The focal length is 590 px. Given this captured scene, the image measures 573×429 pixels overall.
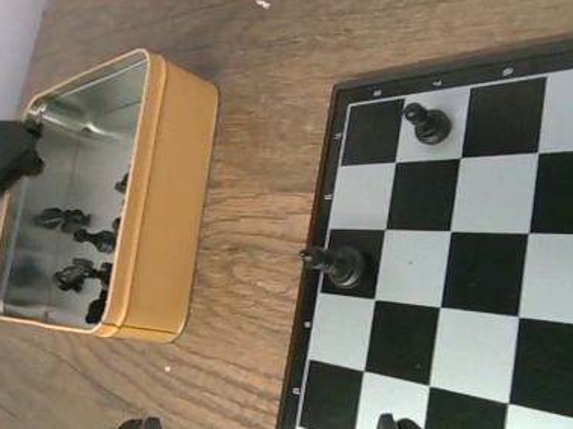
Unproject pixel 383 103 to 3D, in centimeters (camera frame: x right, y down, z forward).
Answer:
(4.6, -5.3, 28.5)

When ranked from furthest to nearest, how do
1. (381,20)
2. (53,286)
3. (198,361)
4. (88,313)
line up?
(53,286), (88,313), (198,361), (381,20)

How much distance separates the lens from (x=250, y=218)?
35.2cm

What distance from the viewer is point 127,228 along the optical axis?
339mm

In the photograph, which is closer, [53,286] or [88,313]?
[88,313]

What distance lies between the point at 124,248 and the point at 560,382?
0.23 metres

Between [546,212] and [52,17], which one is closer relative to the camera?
[546,212]

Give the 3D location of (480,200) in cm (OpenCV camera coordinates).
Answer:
(7.7, -0.6, 24.0)

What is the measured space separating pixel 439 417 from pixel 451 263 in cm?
6.1

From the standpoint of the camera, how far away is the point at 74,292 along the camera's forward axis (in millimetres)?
461

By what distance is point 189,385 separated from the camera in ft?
1.15

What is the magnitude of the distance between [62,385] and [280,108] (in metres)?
0.28

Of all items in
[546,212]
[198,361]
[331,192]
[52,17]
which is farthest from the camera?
[52,17]

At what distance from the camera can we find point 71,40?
0.59 m

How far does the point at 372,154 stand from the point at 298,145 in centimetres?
6.8

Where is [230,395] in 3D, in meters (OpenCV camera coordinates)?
(-0.032, 0.102, 0.327)

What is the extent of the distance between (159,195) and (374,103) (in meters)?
0.14

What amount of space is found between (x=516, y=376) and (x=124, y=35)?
17.13 inches

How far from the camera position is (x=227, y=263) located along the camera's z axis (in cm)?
35.5

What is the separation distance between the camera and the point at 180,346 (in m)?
0.37

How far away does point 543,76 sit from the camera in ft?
0.78

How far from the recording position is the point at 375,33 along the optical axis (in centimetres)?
32.3

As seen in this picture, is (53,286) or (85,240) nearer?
(85,240)
